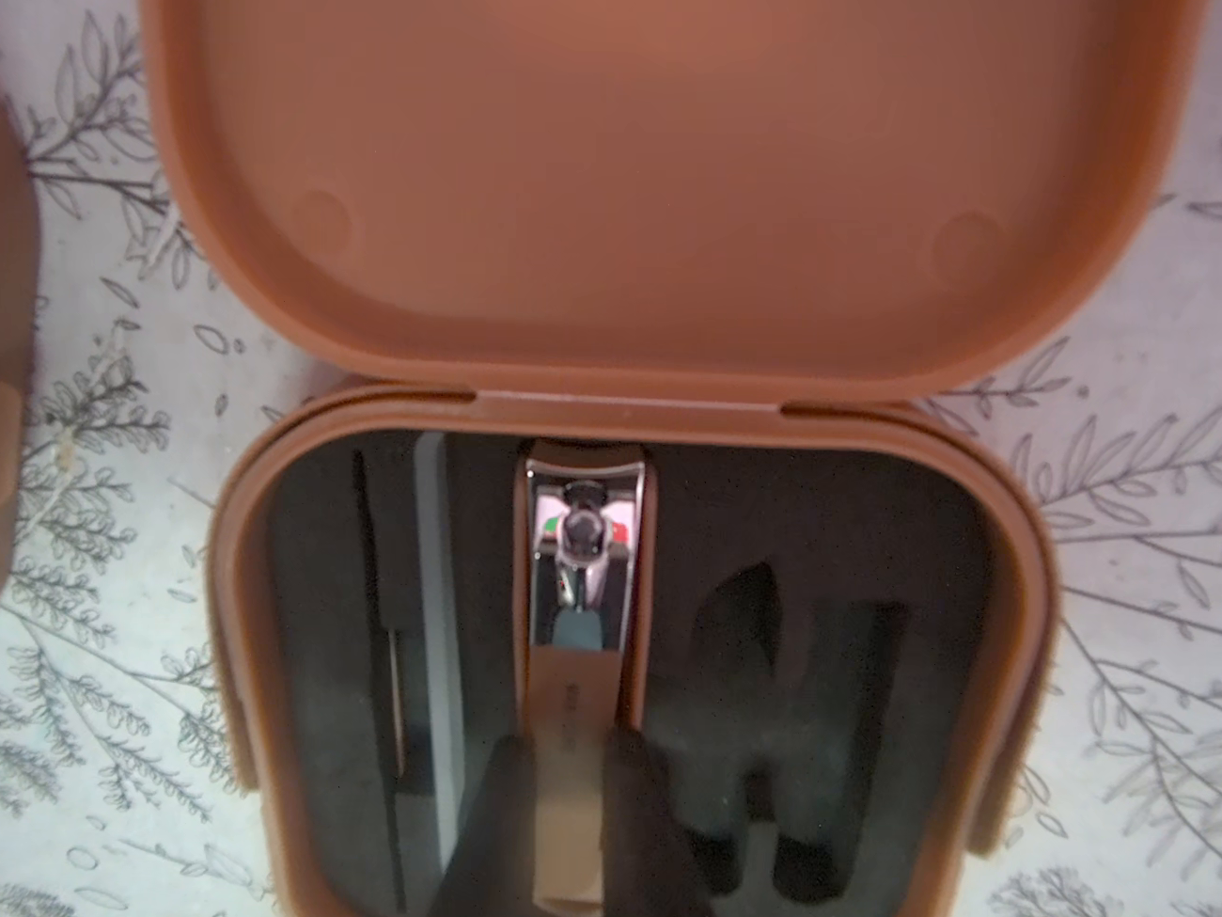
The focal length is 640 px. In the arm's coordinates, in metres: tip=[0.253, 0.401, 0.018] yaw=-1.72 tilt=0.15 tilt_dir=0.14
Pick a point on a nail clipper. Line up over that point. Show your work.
Nail clipper: pixel (587, 546)
Spot straight below the gripper: (569, 776)
Gap right in the picture ~ 0.002 m
Gap up in the picture ~ 0.037 m
Picture right, in the arm's axes = (cos(yaw), sin(yaw)) = (cos(-1.72), sin(-1.72)) = (-0.149, -0.989)
Picture up, in the arm's axes = (-sin(yaw), cos(yaw)) = (0.989, -0.149)
Move = gap right * picture right + gap up * picture up = 0.002 * (-0.149, -0.989) + 0.037 * (0.989, -0.149) = (0.036, -0.007) m
Goal = tip + move = (0.253, 0.401) + (0.036, -0.007) = (0.289, 0.394) m
Distance to move = sqrt(0.036**2 + (-0.007)**2) = 0.037 m
Lined up before the move (within 0.02 m)? 0.037 >= 0.02, so no
